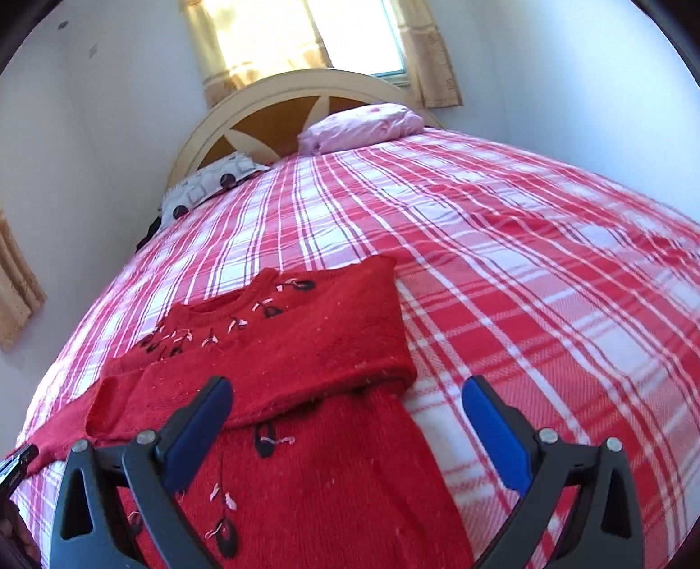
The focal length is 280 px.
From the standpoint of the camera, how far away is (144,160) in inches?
54.57

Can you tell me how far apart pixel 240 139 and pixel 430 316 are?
1694 millimetres

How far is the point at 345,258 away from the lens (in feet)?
1.164

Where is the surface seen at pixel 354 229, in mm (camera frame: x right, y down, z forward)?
(8, -84, 416)

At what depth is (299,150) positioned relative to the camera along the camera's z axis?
4.894ft

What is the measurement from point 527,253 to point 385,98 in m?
1.579

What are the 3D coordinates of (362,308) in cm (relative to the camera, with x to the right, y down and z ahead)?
(1.0, 1.9, 22.3)

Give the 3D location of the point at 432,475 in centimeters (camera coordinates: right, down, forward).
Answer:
(4.3, 9.8, 11.4)

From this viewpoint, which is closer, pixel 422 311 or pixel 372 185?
pixel 422 311

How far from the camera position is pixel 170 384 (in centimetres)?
22.3

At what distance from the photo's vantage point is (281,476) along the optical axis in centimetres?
13.9

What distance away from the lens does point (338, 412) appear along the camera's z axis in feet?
0.526

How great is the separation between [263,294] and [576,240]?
0.411 meters

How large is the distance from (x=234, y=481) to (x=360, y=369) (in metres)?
0.121

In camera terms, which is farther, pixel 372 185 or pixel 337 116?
pixel 337 116

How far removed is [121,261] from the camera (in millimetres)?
1568

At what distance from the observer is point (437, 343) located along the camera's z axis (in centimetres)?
20.2

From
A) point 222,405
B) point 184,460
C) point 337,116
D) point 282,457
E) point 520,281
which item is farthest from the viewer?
point 337,116

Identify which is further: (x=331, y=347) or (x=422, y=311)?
(x=422, y=311)

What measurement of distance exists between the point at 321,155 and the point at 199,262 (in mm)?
859

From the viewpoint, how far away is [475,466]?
0.379ft

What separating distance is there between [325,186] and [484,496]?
27.78 inches

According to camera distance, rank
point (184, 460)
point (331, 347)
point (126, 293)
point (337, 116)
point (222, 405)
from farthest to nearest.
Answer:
1. point (337, 116)
2. point (126, 293)
3. point (331, 347)
4. point (222, 405)
5. point (184, 460)
